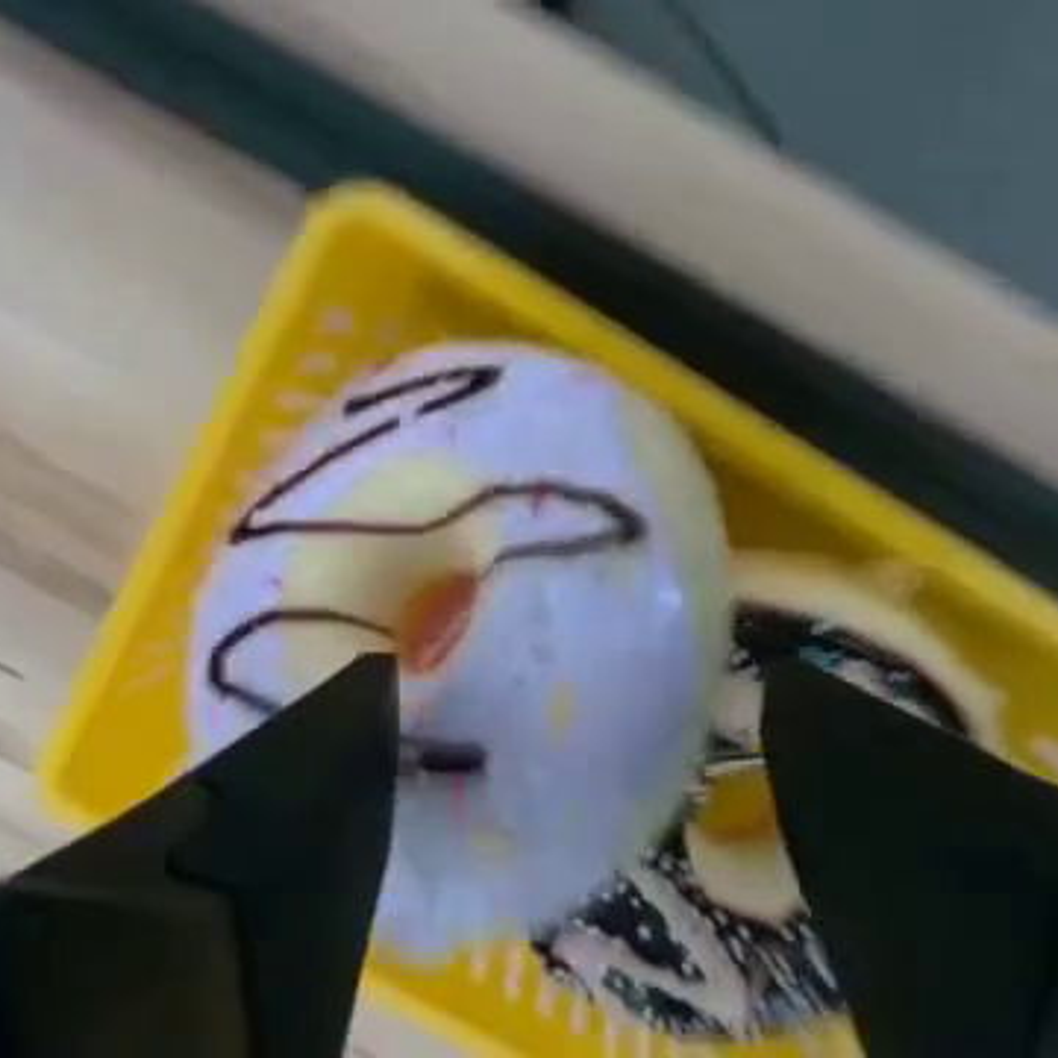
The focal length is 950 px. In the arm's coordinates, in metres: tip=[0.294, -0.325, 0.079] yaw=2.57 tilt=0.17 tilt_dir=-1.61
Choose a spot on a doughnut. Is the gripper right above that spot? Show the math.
Doughnut: pixel (477, 530)
Going straight down, the gripper lands at: (586, 698)
Error right in the image ≈ -0.014 m
Error up in the image ≈ 0.017 m
Image right, in the arm's axes = (cos(yaw), sin(yaw)) = (cos(2.57), sin(2.57)) = (-0.841, 0.541)
Image up, in the arm's axes = (-sin(yaw), cos(yaw)) = (-0.541, -0.841)
Move = error right × image right + error up × image up = -0.014 × (-0.841, 0.541) + 0.017 × (-0.541, -0.841) = (0.003, -0.022) m
Goal = tip + move = (0.294, -0.325) + (0.003, -0.022) = (0.297, -0.347) m
Length of the move = √(0.003² + (-0.022)²) = 0.022 m
Lined up (within 0.02 m)? 0.022 ≥ 0.02, so no
